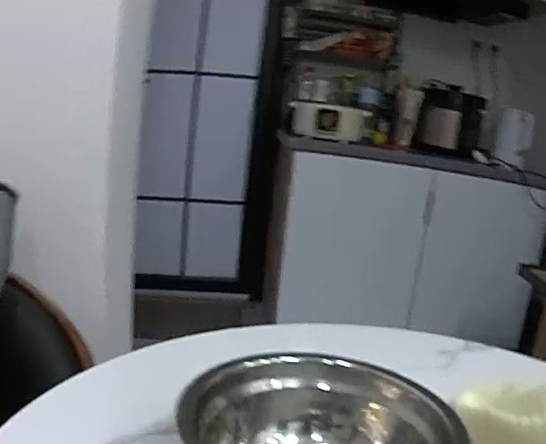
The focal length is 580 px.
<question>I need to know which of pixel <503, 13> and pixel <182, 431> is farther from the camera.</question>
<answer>pixel <503, 13></answer>
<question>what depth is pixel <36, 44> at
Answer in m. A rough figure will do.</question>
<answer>0.6</answer>
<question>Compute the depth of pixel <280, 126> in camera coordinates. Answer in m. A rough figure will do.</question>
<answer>2.3</answer>
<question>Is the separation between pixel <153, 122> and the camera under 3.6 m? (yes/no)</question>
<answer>yes</answer>
